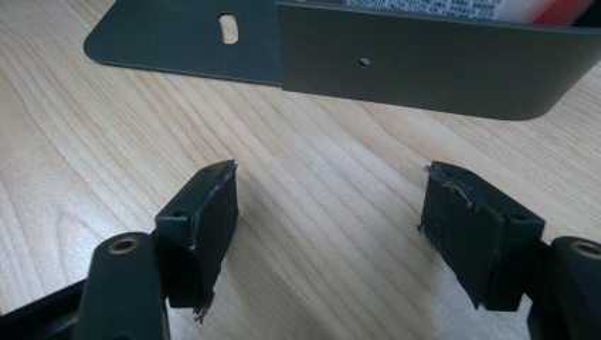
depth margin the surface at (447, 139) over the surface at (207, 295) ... 55 mm
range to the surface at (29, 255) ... 101 mm
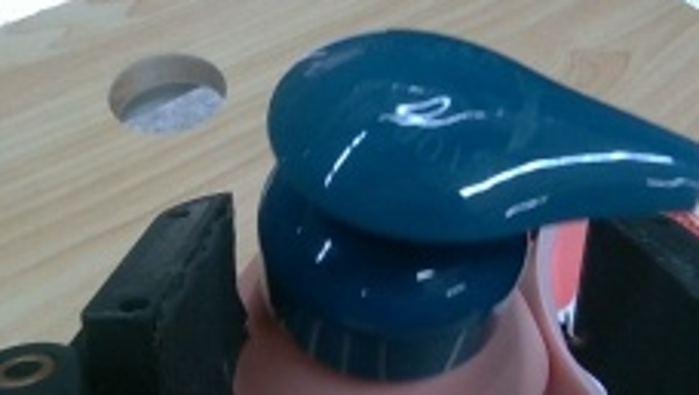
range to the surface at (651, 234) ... 89 mm
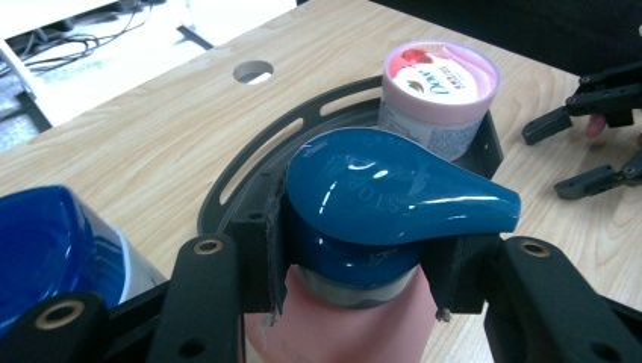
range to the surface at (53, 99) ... 1333 mm
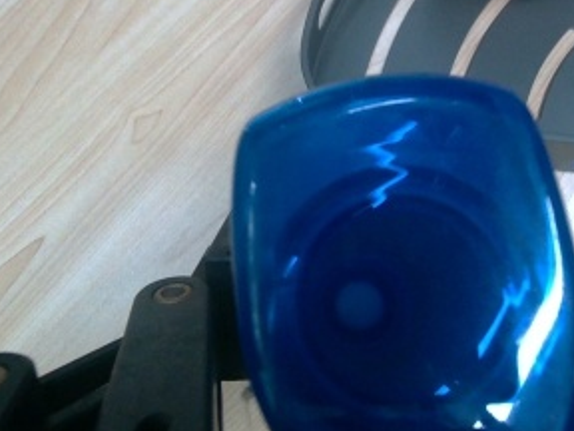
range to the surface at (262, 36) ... 227 mm
